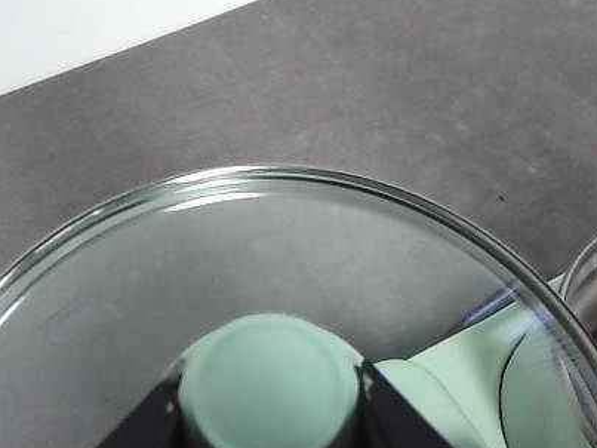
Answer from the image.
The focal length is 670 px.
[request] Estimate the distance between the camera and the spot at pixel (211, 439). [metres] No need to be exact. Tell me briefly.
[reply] Close to 0.10 m.
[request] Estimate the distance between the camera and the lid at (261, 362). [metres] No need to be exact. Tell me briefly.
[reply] I'd say 0.11 m.
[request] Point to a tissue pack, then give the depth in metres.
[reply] There isn't a tissue pack in this view.
